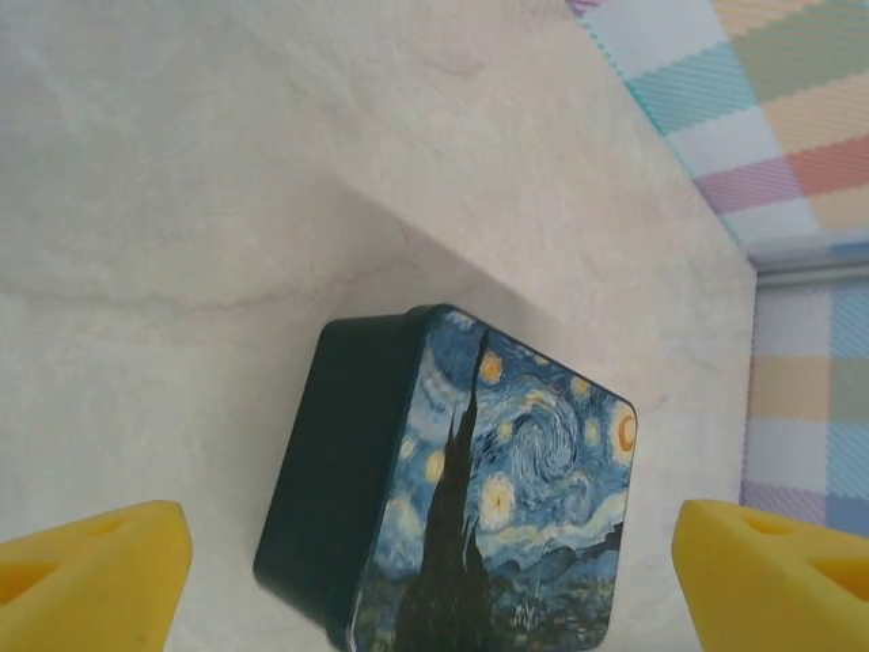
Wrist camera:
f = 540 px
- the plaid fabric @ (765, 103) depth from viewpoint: 496 mm.
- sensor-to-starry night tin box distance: 199 mm.
